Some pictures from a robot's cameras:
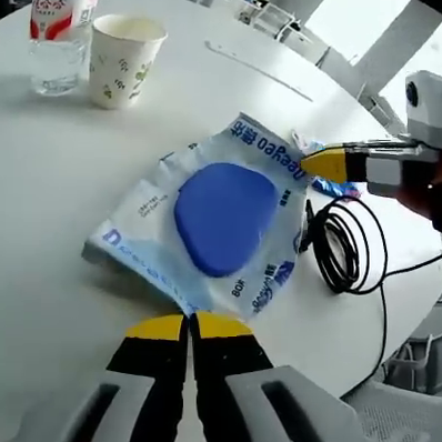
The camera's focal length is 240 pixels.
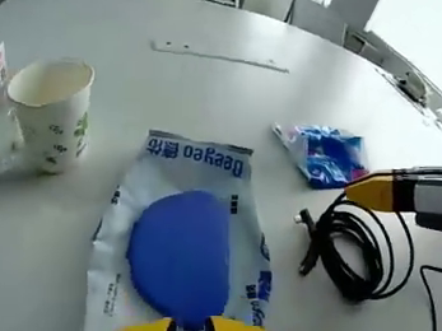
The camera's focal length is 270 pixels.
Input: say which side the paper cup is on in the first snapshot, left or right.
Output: left
